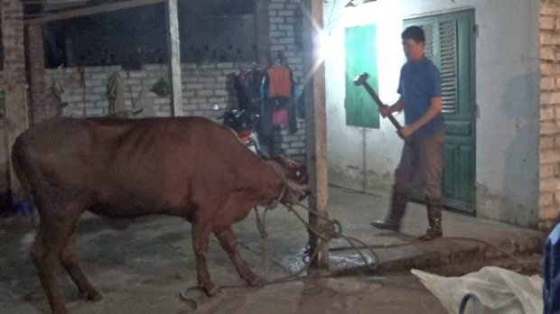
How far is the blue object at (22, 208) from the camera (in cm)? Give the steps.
Endpoints: (13, 207), (33, 207)
Real size ≈ 25.7 cm
Size in the image = 33 − 13 = 20 px
Focal length ≈ 680 px
Depth = focal length × real size / size in the image = 680 × 25.7 / 20 = 873.8 cm
